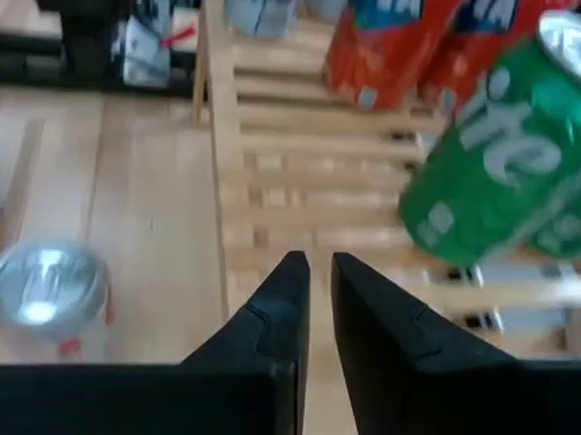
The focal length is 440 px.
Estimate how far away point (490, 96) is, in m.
0.180
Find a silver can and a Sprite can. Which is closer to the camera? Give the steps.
Silver can: pixel (51, 306), depth ≈ 22.9 cm
Sprite can: pixel (566, 100), depth ≈ 15.8 cm
Depths: 15.8 < 22.9
Closer to the camera: Sprite can
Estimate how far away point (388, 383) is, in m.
0.066
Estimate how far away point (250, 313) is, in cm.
7.3
